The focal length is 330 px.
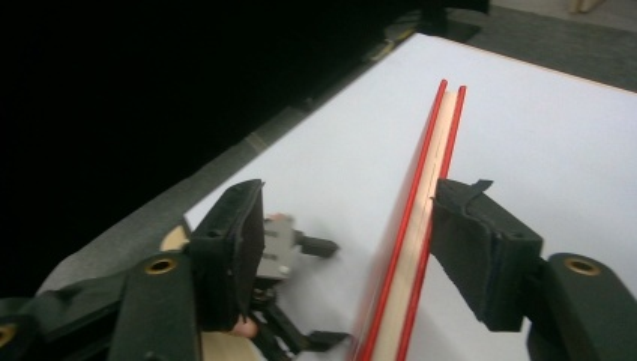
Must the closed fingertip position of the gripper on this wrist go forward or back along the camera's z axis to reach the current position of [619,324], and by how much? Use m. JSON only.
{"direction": "back", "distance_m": 0.061}

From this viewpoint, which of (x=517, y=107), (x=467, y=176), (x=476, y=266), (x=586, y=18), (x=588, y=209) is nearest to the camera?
(x=476, y=266)

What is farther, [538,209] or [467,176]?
[467,176]

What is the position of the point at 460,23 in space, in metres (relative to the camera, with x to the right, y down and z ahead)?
(0.699, -0.772, 1.591)

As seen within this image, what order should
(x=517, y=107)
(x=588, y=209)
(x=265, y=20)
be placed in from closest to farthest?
(x=588, y=209)
(x=517, y=107)
(x=265, y=20)

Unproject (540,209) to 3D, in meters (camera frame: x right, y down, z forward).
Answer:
(0.224, 0.029, 0.327)

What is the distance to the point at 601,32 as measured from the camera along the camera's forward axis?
1.257 m

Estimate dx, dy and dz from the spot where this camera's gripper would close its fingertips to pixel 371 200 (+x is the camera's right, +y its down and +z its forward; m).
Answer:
(0.058, 0.018, 0.291)

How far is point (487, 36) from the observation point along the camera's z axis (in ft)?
4.794

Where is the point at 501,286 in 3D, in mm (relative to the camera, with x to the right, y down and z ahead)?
(39, 22, 69)

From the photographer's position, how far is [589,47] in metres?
1.232

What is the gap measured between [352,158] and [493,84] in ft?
0.718

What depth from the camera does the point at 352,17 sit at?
1406 millimetres

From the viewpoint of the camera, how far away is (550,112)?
390 millimetres

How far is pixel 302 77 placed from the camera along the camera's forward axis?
4.622 ft

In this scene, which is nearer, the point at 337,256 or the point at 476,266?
the point at 476,266

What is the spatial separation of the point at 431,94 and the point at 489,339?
331mm

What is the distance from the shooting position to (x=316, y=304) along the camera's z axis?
1.148ft

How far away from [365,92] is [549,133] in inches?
10.28

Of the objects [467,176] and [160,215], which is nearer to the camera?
[467,176]

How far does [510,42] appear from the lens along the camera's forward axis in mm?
1387

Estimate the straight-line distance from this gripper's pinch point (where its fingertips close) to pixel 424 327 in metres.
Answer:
0.246

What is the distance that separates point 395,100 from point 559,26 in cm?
134.0

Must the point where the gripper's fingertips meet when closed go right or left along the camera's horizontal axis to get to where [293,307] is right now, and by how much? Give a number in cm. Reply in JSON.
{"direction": "left", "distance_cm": 3.5}

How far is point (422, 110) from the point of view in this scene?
464mm

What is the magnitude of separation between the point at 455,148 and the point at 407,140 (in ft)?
0.206

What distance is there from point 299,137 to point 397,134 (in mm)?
154
